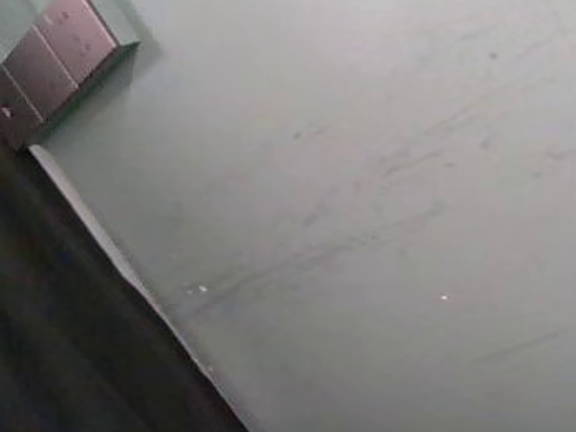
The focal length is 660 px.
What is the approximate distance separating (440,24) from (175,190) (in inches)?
16.27

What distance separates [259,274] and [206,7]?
334mm

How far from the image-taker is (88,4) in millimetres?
780

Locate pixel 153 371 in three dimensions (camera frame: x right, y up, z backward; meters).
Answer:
(-0.195, -0.227, -0.955)

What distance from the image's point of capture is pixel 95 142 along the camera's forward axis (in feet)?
3.007

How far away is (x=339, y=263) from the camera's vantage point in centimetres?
80.6

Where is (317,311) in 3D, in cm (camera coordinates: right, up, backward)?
(4.0, -12.6, -85.2)

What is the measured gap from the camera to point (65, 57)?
82.8 cm

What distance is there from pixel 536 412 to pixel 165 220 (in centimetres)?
54.7

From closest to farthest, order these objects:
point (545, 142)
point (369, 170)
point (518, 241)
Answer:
point (545, 142), point (518, 241), point (369, 170)

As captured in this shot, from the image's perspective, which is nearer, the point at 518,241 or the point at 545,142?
the point at 545,142

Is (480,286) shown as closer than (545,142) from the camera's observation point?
No

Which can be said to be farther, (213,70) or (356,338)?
(356,338)

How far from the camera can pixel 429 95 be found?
67.1 cm

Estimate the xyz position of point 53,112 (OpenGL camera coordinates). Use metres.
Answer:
(-0.299, 0.131, -0.883)

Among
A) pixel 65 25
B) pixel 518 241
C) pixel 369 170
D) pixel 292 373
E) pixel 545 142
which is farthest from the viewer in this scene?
pixel 292 373

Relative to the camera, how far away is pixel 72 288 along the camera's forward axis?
0.947m

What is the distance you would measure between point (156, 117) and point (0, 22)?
0.819ft

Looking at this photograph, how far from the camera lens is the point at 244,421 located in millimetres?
1004

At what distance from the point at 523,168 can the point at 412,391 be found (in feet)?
1.111

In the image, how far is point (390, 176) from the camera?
0.726 meters

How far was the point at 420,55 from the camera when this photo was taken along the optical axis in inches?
26.00

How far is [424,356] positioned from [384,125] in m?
0.295
